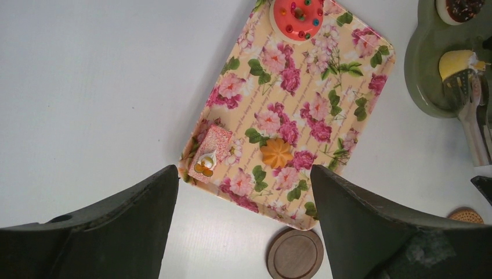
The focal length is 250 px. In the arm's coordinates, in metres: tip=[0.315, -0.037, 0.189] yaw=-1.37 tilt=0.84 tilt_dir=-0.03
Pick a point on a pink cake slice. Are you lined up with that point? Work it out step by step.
Pink cake slice: pixel (217, 136)
Spot straight below the gripper: (216, 147)
Gap right in the image ≈ 0.002 m
Gap up in the image ≈ 0.013 m
Image right, in the arm's axes = (cos(yaw), sin(yaw)) = (cos(-1.37), sin(-1.37)) = (0.199, -0.980)
Image up, in the arm's axes = (-sin(yaw), cos(yaw)) = (0.980, 0.199)
Move = gap right × image right + gap up × image up = 0.002 × (0.199, -0.980) + 0.013 × (0.980, 0.199) = (0.013, 0.001) m
Target = tip + move = (0.315, -0.037) + (0.013, 0.001) = (0.328, -0.036) m
Distance to move = √(0.013² + 0.001²) = 0.013 m
Lined up (within 0.02 m)? 0.013 < 0.02, so yes
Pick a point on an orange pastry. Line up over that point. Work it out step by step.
Orange pastry: pixel (277, 155)
Spot straight below the gripper: (216, 147)
Gap right in the image ≈ 0.082 m
Gap up in the image ≈ -0.015 m
Image right, in the arm's axes = (cos(yaw), sin(yaw)) = (cos(-1.37), sin(-1.37)) = (0.199, -0.980)
Image up, in the arm's axes = (-sin(yaw), cos(yaw)) = (0.980, 0.199)
Move = gap right × image right + gap up × image up = 0.082 × (0.199, -0.980) + (-0.015) × (0.980, 0.199) = (0.002, -0.083) m
Target = tip + move = (0.315, -0.037) + (0.002, -0.083) = (0.317, -0.120) m
Distance to move = √(0.002² + (-0.083)²) = 0.083 m
Lined up to begin with (within 0.02 m)? 0.083 ≥ 0.02, so no
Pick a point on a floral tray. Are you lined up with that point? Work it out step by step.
Floral tray: pixel (296, 93)
Spot straight below the gripper: (216, 147)
Gap right in the image ≈ 0.112 m
Gap up in the image ≈ 0.068 m
Image right, in the arm's axes = (cos(yaw), sin(yaw)) = (cos(-1.37), sin(-1.37)) = (0.199, -0.980)
Image up, in the arm's axes = (-sin(yaw), cos(yaw)) = (0.980, 0.199)
Move = gap right × image right + gap up × image up = 0.112 × (0.199, -0.980) + 0.068 × (0.980, 0.199) = (0.089, -0.096) m
Target = tip + move = (0.315, -0.037) + (0.089, -0.096) = (0.404, -0.133) m
Distance to move = √(0.089² + (-0.096)²) = 0.131 m
Lined up (within 0.02 m)? 0.131 ≥ 0.02, so no
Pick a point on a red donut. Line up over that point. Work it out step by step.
Red donut: pixel (296, 14)
Spot straight below the gripper: (216, 147)
Gap right in the image ≈ 0.098 m
Gap up in the image ≈ 0.158 m
Image right, in the arm's axes = (cos(yaw), sin(yaw)) = (cos(-1.37), sin(-1.37)) = (0.199, -0.980)
Image up, in the arm's axes = (-sin(yaw), cos(yaw)) = (0.980, 0.199)
Move = gap right × image right + gap up × image up = 0.098 × (0.199, -0.980) + 0.158 × (0.980, 0.199) = (0.174, -0.065) m
Target = tip + move = (0.315, -0.037) + (0.174, -0.065) = (0.489, -0.102) m
Distance to move = √(0.174² + (-0.065)²) = 0.186 m
Lined up to begin with (within 0.02 m)? 0.186 ≥ 0.02, so no
